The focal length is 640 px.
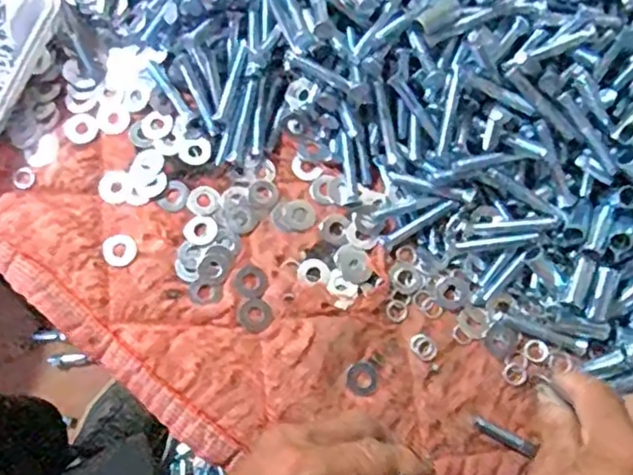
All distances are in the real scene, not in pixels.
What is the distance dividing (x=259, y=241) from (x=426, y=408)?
0.502ft

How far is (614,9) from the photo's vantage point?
429mm

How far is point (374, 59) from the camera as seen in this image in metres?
0.41

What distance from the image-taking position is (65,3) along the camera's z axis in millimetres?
437

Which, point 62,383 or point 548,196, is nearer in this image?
point 548,196

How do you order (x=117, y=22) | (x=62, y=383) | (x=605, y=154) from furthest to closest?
(x=62, y=383), (x=117, y=22), (x=605, y=154)

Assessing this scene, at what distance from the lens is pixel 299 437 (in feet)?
1.18

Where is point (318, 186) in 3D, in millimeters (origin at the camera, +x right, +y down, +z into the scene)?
(1, -35, 442)

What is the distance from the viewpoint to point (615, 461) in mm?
323

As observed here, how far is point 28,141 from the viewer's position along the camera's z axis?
44.9 cm

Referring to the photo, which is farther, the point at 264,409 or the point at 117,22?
the point at 117,22

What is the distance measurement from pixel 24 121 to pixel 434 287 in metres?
0.31

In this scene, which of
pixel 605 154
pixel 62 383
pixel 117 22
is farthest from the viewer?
pixel 62 383

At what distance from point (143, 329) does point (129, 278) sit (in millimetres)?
35

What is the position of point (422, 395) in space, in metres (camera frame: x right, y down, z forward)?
(0.069, 0.102, 0.416)

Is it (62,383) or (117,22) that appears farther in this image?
(62,383)

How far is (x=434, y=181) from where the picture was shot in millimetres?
417

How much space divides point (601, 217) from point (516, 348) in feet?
0.33

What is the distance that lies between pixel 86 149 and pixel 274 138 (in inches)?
5.15

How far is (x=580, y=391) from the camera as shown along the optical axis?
0.37 metres

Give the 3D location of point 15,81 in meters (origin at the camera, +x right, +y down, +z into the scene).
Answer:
(-0.202, -0.105, 0.431)

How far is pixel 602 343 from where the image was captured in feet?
1.36

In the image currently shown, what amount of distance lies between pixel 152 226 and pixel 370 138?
0.16 meters
